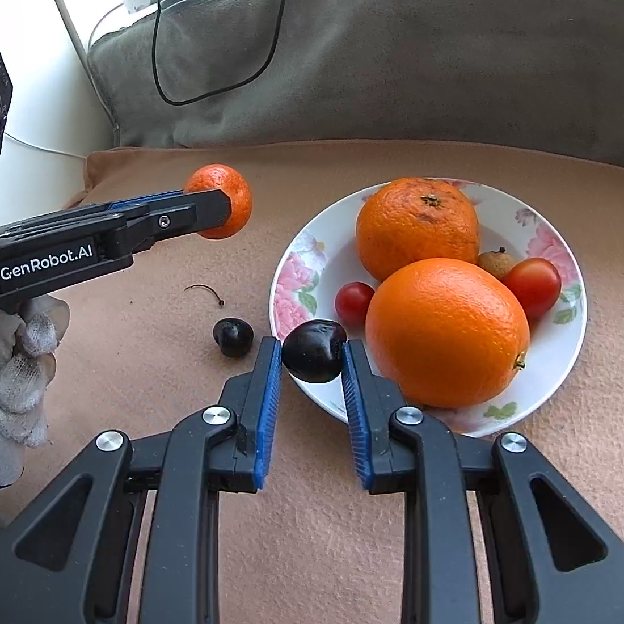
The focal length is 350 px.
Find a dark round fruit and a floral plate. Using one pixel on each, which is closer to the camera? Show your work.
Dark round fruit: at (312, 349), depth: about 11.7 cm
Floral plate: at (319, 262), depth: about 22.2 cm
Compare the depths: 11.7 < 22.2
Closer to the camera: dark round fruit
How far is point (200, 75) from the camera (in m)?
0.324
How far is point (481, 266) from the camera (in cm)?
18.1
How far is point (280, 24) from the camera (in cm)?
25.8
